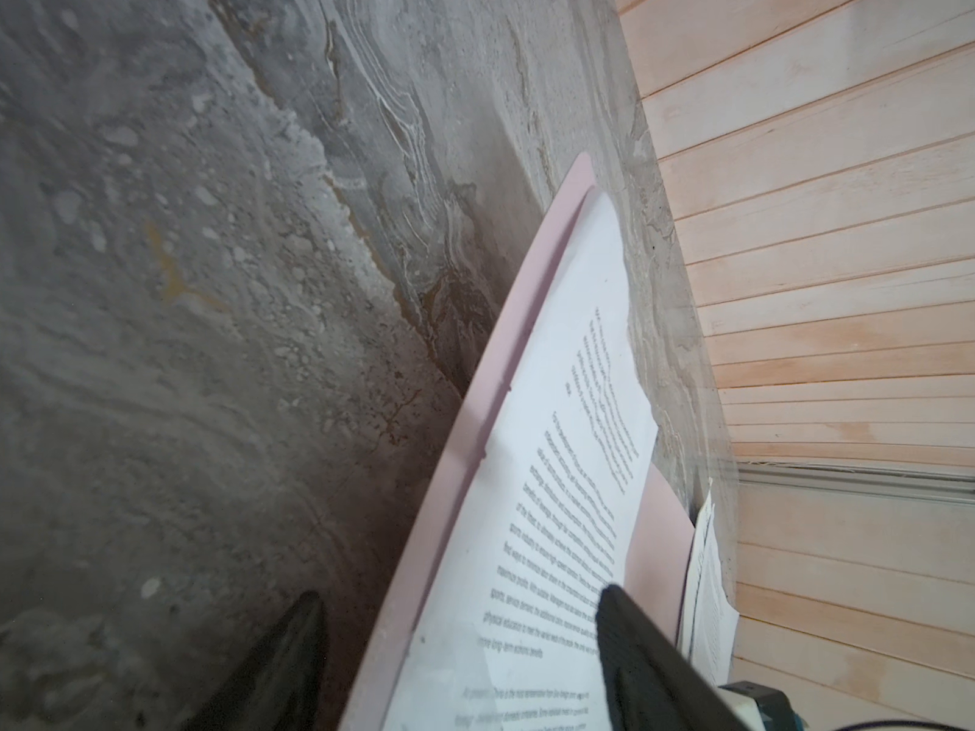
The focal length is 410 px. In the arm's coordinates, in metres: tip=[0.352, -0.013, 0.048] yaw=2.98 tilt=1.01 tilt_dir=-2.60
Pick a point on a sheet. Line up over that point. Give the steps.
Sheet: pixel (462, 668)
Spot straight below the gripper: (356, 578)
Gap right in the image ≈ 0.025 m
Gap up in the image ≈ -0.027 m
Image right, in the arm's axes = (cos(yaw), sin(yaw)) = (cos(2.98), sin(2.98)) = (-0.987, 0.161)
Image up, in the arm's axes = (-sin(yaw), cos(yaw)) = (-0.161, -0.987)
Move = gap right * image right + gap up * image up = 0.025 * (-0.987, 0.161) + (-0.027) * (-0.161, -0.987) = (-0.020, 0.031) m
New position = tip + move = (0.352, -0.013) + (-0.020, 0.031) = (0.332, 0.018) m
Length of the move = sqrt((-0.020)^2 + 0.031^2) = 0.037 m
Lined up already (within 0.02 m)? 0.037 >= 0.02, so no
